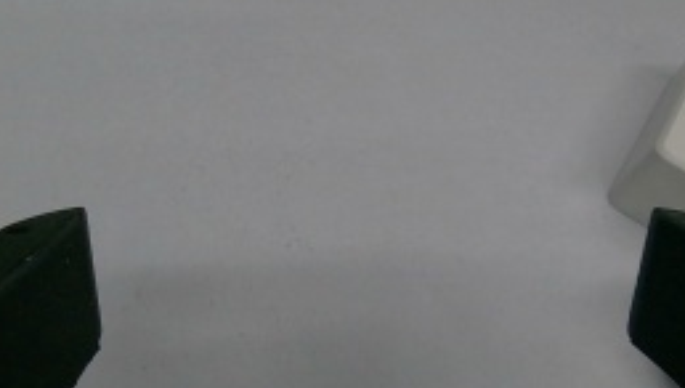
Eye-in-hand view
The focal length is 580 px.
**Question:** Please report the distance between the lens and pixel (x=418, y=83).
**Answer:** The camera is 0.198 meters from pixel (x=418, y=83).

**Question:** What's the spatial distance between pixel (x=234, y=184) and pixel (x=463, y=19)?
**Answer:** Around 0.122 meters, point to point.

**Question:** Has pixel (x=463, y=19) got more than 0.12 meters of space between it and the camera?
**Answer:** yep

**Question:** Could you estimate how far pixel (x=234, y=184) is from the camera?
**Answer:** 0.157 meters from the camera.

**Question:** Say the depth of pixel (x=258, y=43).
**Answer:** About 0.196 meters.

**Question:** how far past pixel (x=57, y=362) is pixel (x=373, y=261), depth-wise
**Answer:** Close to 0.071 meters.

**Question:** Distance between pixel (x=513, y=1) and pixel (x=258, y=43) please
**Answer:** My estimate is 0.113 meters.

**Question:** What distance is there between pixel (x=418, y=83) and pixel (x=373, y=261)?
**Answer:** Looks like 0.075 meters.

